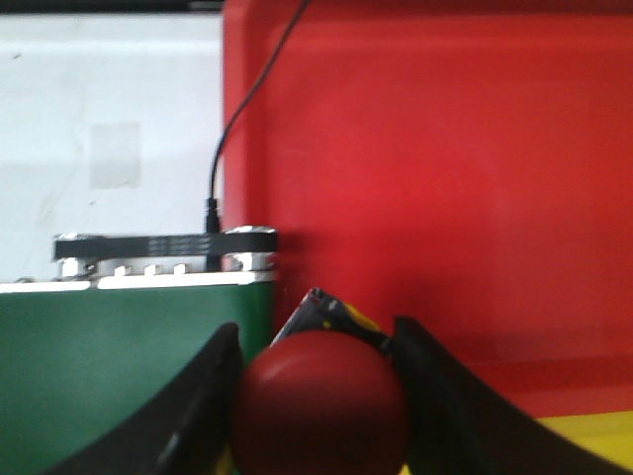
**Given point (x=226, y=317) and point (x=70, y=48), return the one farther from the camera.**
Point (x=70, y=48).

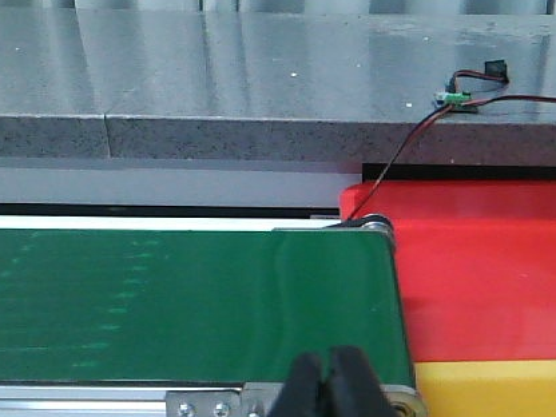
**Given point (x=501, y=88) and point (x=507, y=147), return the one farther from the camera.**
Point (x=501, y=88).

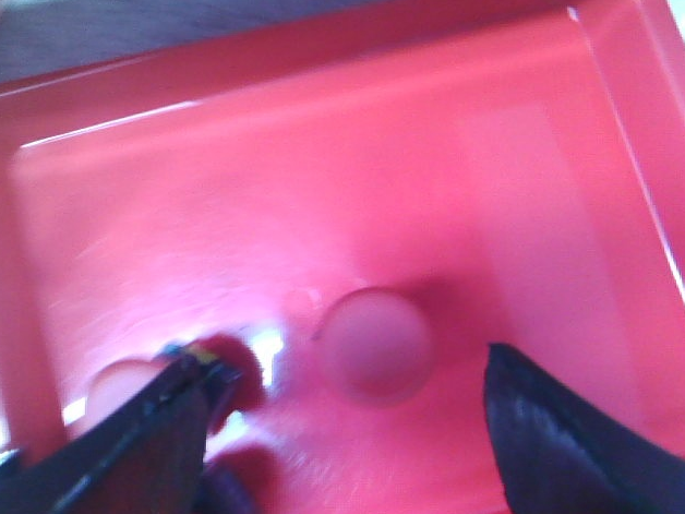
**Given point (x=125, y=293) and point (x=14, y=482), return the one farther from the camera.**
Point (x=125, y=293).

